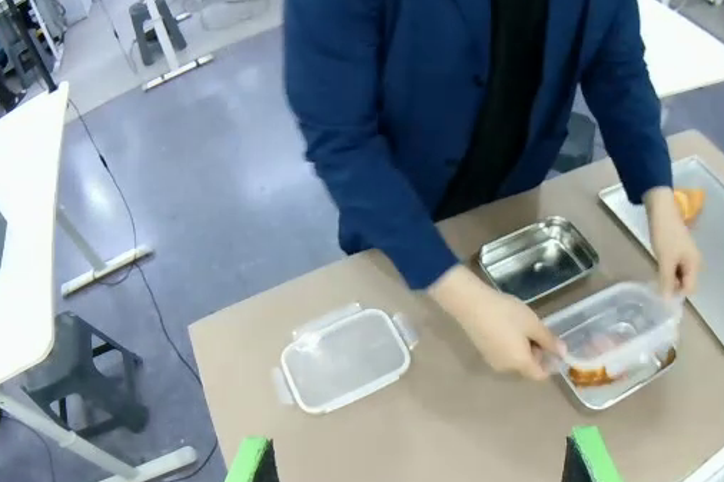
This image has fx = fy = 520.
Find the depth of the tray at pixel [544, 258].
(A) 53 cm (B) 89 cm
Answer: B
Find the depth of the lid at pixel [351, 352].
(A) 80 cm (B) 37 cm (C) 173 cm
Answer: A
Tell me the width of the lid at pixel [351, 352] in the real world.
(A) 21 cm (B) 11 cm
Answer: A
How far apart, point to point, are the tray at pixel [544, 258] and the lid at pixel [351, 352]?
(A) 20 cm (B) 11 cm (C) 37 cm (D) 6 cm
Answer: C
